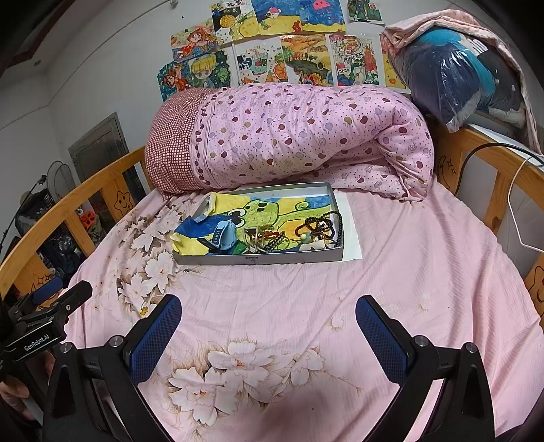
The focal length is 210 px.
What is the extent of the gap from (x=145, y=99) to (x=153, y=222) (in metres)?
1.124

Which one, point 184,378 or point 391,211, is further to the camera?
point 391,211

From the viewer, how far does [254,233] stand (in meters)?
0.396

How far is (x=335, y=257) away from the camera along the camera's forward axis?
1.164 ft

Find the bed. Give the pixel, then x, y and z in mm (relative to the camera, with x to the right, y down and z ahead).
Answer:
(425, 271), at (263, 58, 275)

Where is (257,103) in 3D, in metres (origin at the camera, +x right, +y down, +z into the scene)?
(-0.033, -0.398, 0.534)

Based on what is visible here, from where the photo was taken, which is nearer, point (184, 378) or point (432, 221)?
point (184, 378)

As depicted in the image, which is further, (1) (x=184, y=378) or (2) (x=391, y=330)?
(1) (x=184, y=378)

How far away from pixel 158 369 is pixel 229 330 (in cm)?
13.4

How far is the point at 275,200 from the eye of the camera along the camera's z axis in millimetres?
554

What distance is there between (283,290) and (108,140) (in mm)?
1852

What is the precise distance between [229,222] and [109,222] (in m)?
2.100

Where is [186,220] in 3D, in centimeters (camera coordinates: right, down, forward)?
(-20.2, -4.1, 48.8)

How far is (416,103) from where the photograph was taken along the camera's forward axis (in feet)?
1.261

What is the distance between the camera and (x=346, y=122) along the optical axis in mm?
407

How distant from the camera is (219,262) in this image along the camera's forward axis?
40.1 cm

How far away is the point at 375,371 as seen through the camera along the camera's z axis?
0.631ft

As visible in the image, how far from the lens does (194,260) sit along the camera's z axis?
41.0 cm
